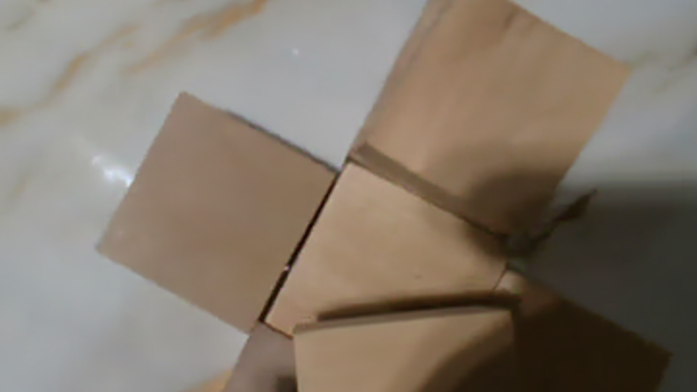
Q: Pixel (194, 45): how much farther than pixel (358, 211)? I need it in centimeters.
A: 5.7 centimetres
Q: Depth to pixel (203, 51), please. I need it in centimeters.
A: 33.7 centimetres
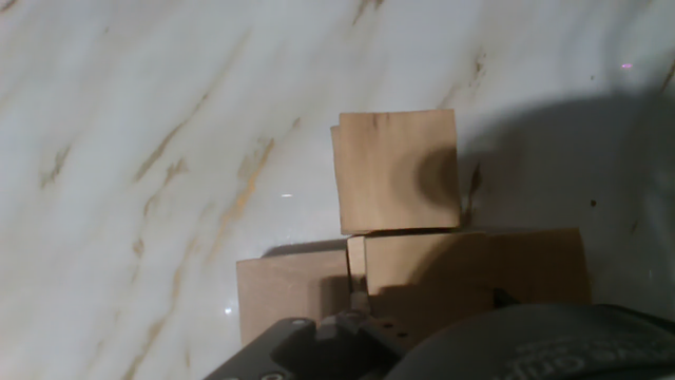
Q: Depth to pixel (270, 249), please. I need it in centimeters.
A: 30.5 centimetres
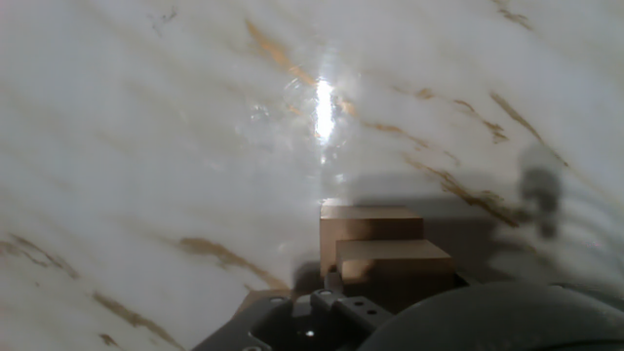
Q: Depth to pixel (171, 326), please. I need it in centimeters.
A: 31.5 centimetres
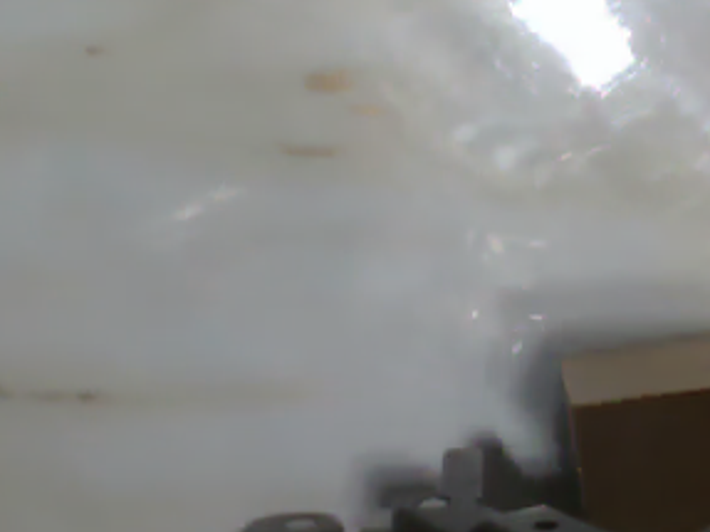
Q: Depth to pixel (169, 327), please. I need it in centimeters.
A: 26.7 centimetres
